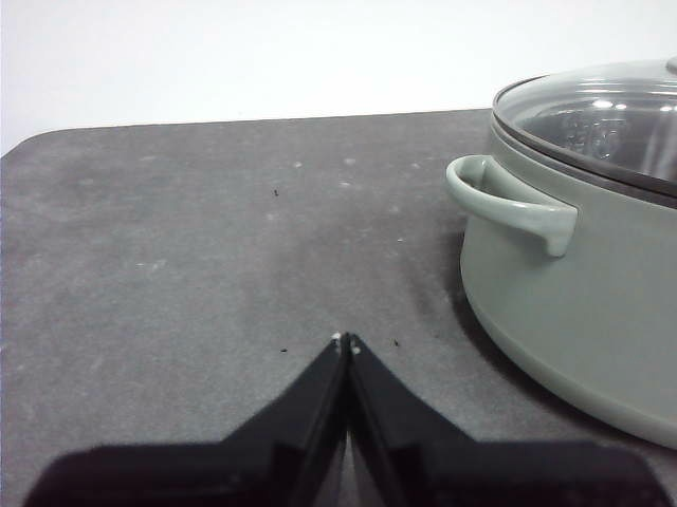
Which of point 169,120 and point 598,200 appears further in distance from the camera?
point 169,120

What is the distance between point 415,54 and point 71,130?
1.714ft

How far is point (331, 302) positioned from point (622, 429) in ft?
0.626

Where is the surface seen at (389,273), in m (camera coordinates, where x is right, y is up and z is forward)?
(0.034, -0.015, 0.379)

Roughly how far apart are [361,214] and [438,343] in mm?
188

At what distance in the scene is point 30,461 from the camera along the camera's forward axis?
0.240 metres

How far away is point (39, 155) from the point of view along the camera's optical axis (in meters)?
0.617

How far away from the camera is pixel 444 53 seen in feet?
2.409

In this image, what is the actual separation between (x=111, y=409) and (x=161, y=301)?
0.098m

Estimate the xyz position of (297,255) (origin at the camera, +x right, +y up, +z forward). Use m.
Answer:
(-0.041, -0.001, 0.404)

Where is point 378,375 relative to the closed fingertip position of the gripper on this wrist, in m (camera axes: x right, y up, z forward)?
(0.007, 0.000, -0.028)

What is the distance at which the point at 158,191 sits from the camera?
20.36 inches

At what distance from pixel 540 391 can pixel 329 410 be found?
0.217 metres

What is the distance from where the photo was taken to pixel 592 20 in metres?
0.730

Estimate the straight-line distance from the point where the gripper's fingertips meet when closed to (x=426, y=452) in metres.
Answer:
0.077

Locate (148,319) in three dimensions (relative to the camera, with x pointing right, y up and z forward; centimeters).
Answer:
(-13.6, -4.5, 33.2)

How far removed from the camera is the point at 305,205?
485 millimetres

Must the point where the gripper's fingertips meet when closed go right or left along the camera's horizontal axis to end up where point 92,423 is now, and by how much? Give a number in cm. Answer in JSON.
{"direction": "left", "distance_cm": 13.7}

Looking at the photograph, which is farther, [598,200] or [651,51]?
[651,51]

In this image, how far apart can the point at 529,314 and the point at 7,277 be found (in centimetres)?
38.5

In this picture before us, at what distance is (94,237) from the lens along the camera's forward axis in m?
0.433

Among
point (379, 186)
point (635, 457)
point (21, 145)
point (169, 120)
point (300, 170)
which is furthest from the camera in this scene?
point (169, 120)

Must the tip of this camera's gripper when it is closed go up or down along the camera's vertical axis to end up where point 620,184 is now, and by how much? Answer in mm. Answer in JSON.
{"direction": "up", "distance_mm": 55}

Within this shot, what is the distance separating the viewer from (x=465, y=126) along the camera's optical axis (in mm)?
704

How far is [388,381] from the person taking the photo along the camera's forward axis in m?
0.101

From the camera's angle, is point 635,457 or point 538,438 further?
point 538,438

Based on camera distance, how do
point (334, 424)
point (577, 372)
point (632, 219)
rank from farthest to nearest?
point (577, 372) > point (632, 219) > point (334, 424)
